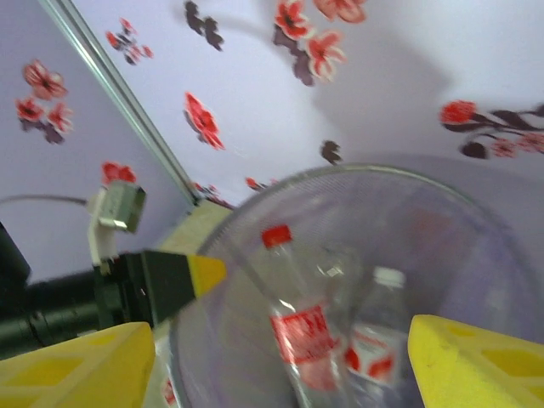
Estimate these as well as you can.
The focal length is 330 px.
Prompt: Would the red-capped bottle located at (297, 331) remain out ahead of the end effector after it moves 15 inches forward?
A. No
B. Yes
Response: A.

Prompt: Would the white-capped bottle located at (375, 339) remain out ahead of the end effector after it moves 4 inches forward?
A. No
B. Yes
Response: B.

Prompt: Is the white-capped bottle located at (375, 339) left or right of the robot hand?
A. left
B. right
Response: B.

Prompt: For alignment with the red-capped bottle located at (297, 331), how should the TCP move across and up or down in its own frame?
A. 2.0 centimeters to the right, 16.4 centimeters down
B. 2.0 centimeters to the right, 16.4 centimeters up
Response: A.

